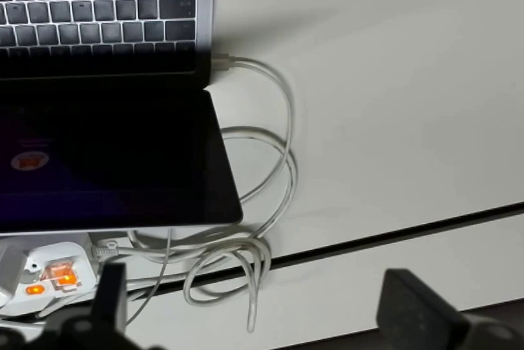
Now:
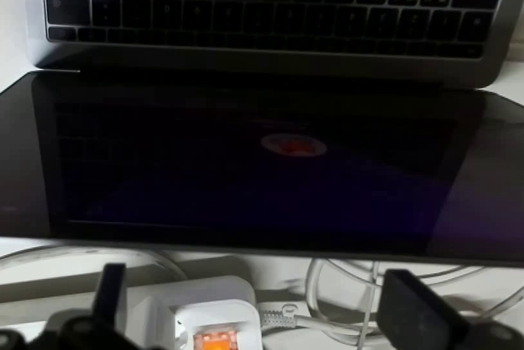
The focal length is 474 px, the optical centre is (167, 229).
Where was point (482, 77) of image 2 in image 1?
[199, 84]
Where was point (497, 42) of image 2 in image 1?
[202, 60]
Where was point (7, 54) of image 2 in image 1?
out of view
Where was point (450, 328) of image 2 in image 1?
on the gripper
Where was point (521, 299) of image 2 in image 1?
[273, 221]
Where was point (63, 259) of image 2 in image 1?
out of view
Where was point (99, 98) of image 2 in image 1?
out of view
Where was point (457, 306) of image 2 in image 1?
[234, 230]
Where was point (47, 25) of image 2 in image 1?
out of view
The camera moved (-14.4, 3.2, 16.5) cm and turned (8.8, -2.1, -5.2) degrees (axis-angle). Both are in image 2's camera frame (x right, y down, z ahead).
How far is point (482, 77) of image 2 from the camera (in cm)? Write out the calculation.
Same point in image 1: (199, 84)
Lens distortion: small
Without the rotation = (199, 84) rotated by (-8.8, 2.1, 5.2) degrees = (225, 164)
Parallax in x = 225 − 482 = -257 px
Pixels from centre = 225 − 167 = 58 px
Depth = (focal length × move right − pixels from centre × move ahead) ÷ parallax = (474 × (-14.4) − 58 × 16.5) ÷ (-257) = (-6825.6 − 957) ÷ (-257) = -7782.6 ÷ (-257) = 30.3 cm
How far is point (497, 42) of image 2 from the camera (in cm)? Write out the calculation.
Same point in image 1: (202, 60)
Lens distortion: small
Without the rotation = (202, 60) rotated by (-8.8, 2.1, 5.2) degrees = (229, 142)
Parallax in x = 229 − 497 = -268 px
Pixels from centre = 229 − 167 = 62 px
Depth = (focal length × move right − pixels from centre × move ahead) ÷ parallax = (474 × (-14.4) − 62 × 16.5) ÷ (-268) = (-6825.6 − 1023) ÷ (-268) = -7848.6 ÷ (-268) = 29.3 cm
